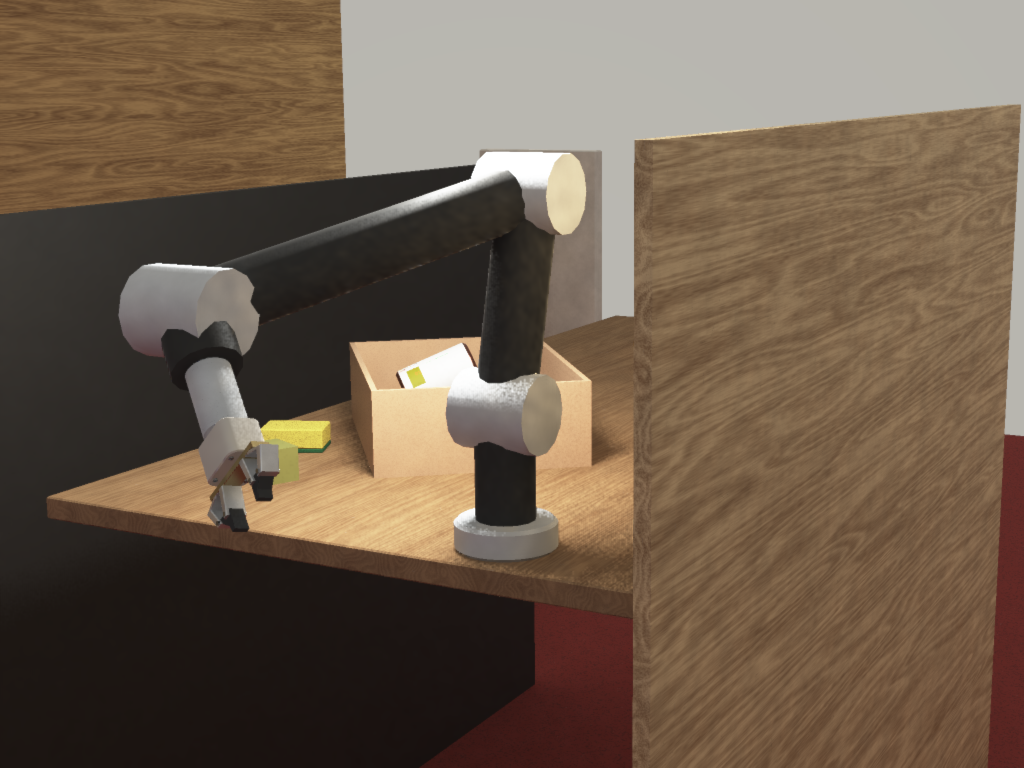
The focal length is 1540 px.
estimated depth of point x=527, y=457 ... 6ft
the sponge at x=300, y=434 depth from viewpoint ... 7ft
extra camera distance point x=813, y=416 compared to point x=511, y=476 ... 1ft
